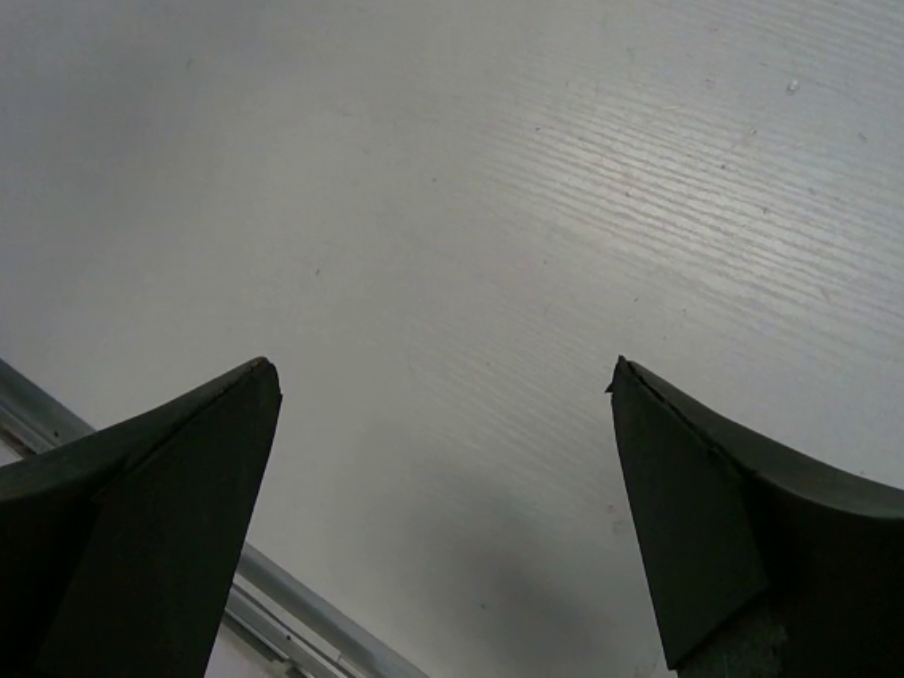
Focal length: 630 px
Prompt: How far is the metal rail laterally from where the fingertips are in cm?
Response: 26.3 cm to the left

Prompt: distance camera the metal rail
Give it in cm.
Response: ~36.1 cm

